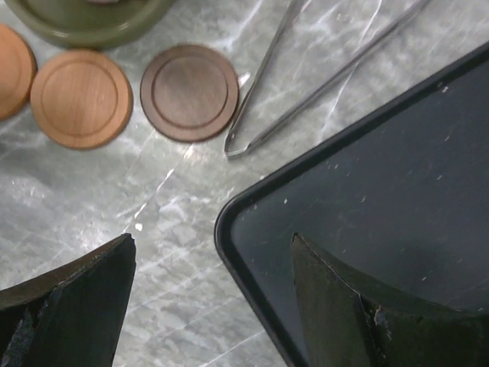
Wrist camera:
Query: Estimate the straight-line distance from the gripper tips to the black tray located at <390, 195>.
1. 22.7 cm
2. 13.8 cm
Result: 1.
